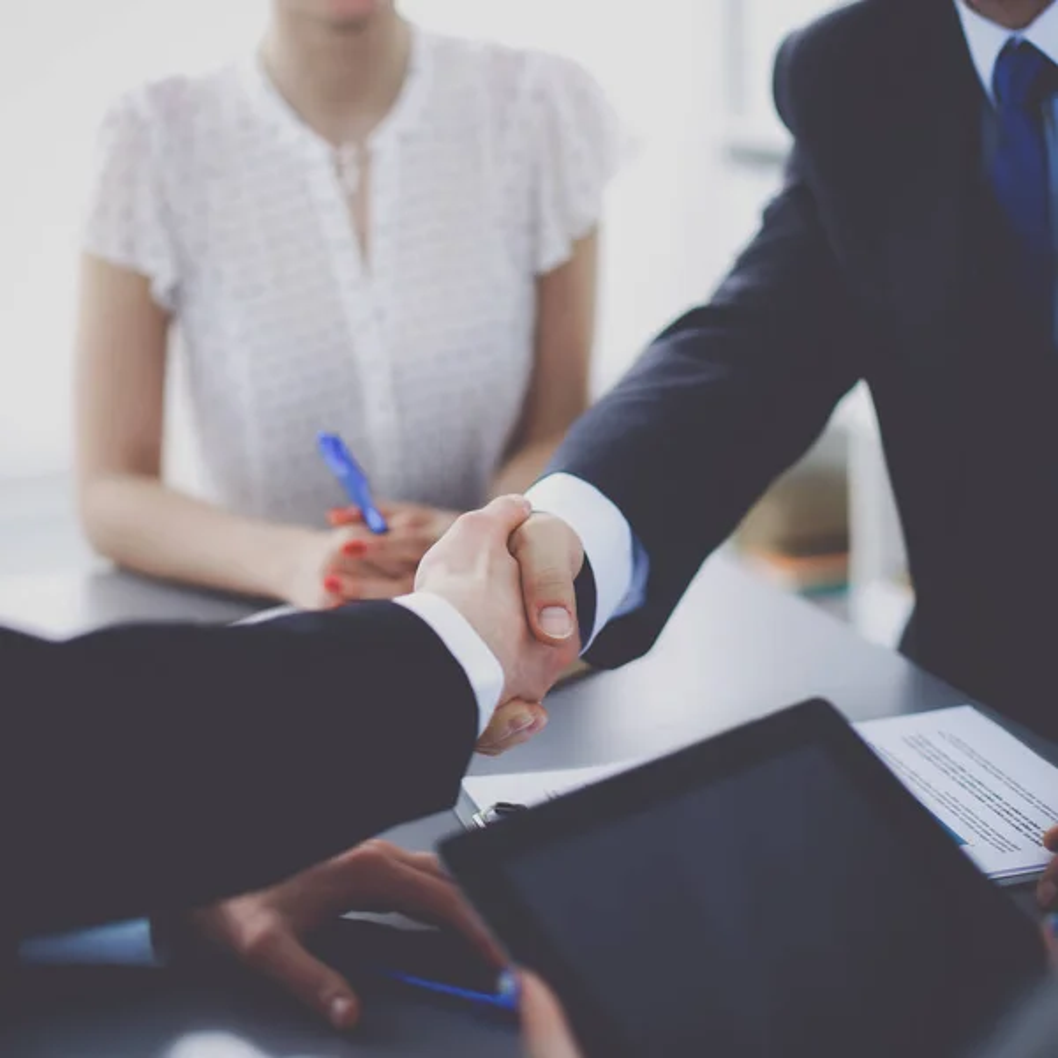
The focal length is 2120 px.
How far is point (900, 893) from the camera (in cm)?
96.8
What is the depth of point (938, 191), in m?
1.47
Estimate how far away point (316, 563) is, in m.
1.58
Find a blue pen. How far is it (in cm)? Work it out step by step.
Location: (464, 993)
Opposite edges: (376, 972), (517, 998)
Span in pixels = √((517 - 376)² + (998 - 972)²) = 143 px
True span ≈ 7.1 cm
Distance = focal length × true span / span in pixels = 2120 × 7.1 / 143 = 105.3 cm
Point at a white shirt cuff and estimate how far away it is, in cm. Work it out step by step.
Location: (593, 538)
Opposite edges: (561, 475), (623, 602)
Span in pixels = √((623 - 561)² + (602 - 475)²) = 141 px
True span ≈ 9.2 cm
Distance = focal length × true span / span in pixels = 2120 × 9.2 / 141 = 138.3 cm
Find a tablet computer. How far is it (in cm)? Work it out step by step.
Location: (753, 907)
Opposite edges: (441, 854), (1039, 938)
Span in pixels = √((1039 - 441)² + (938 - 854)²) = 604 px
True span ≈ 26.9 cm
Distance = focal length × true span / span in pixels = 2120 × 26.9 / 604 = 94.4 cm
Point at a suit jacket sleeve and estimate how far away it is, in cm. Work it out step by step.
Location: (720, 404)
Opposite edges: (593, 658), (783, 60)
Span in pixels = √((783 - 593)² + (658 - 60)²) = 627 px
True span ≈ 43.6 cm
Distance = focal length × true span / span in pixels = 2120 × 43.6 / 627 = 147.4 cm
